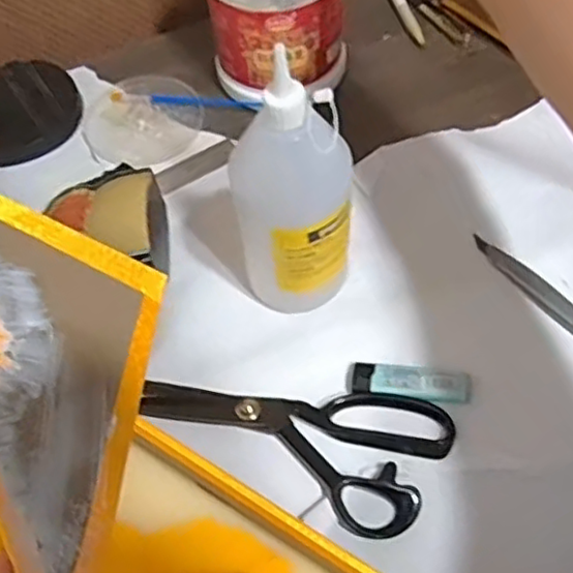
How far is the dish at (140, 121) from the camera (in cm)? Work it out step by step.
Edge pixels: (82, 119), (203, 119)
Physical size ≈ 10.7 cm
Size in the image = 203 − 82 = 121 px
Focal length ≈ 680 px
Depth = focal length × physical size / size in the image = 680 × 10.7 / 121 = 60.1 cm
